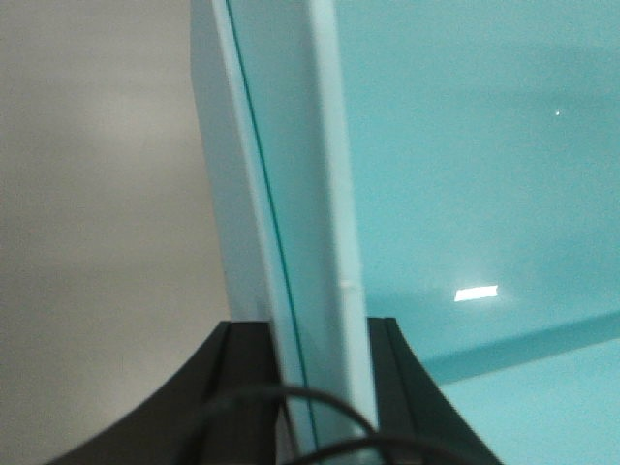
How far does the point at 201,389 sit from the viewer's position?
7.7cm

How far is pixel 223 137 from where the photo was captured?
135 millimetres

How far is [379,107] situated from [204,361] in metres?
0.138

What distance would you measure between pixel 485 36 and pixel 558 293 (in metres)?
0.122

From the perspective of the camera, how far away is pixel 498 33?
0.209 m

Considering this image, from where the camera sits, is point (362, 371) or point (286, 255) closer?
point (362, 371)

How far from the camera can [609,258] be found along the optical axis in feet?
0.784

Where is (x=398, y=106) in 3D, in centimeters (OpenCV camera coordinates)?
(4.1, -4.3, 19.7)

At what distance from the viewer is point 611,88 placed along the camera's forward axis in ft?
0.798

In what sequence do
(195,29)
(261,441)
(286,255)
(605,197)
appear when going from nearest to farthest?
(261,441), (286,255), (195,29), (605,197)

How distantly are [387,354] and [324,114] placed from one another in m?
0.045

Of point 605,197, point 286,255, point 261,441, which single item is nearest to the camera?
point 261,441

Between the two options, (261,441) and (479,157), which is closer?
(261,441)

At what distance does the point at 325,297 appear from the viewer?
0.078 meters

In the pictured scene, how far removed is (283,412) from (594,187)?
0.691 ft

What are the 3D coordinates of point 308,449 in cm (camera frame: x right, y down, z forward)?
(0.2, 4.1, 8.2)

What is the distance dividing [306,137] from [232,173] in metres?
0.050

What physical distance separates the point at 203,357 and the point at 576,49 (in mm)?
231

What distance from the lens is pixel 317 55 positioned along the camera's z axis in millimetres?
71

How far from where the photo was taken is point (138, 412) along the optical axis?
7.2 centimetres

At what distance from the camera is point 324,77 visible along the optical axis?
0.071m

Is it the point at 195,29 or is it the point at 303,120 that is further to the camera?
the point at 195,29

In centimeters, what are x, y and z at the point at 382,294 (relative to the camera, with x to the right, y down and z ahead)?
(3.4, 3.4, 19.4)
